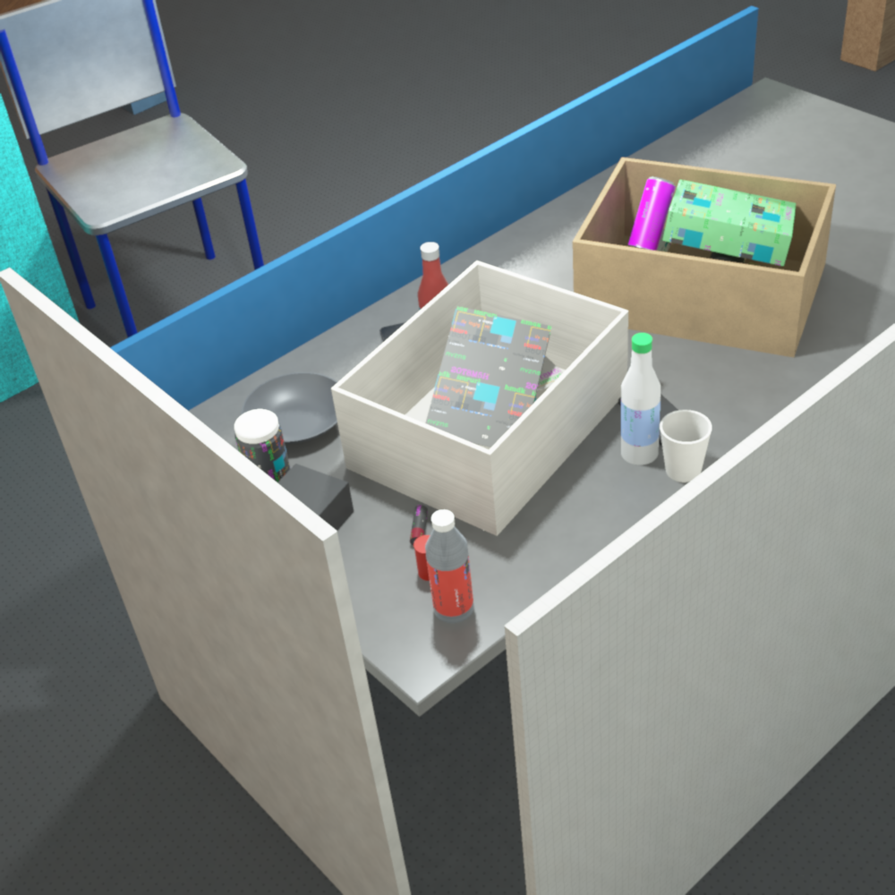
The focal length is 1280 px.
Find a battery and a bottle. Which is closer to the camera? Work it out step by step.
Battery: pixel (418, 523), depth ≈ 196.7 cm
Bottle: pixel (448, 570), depth ≈ 176.5 cm
Comparison: 176.5 < 196.7
Closer to the camera: bottle
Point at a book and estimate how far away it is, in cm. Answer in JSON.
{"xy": [487, 375], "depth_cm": 206.6}
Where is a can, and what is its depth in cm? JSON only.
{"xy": [652, 214], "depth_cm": 232.1}
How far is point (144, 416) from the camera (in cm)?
169.2
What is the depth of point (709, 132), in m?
2.821
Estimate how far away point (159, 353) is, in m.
2.205
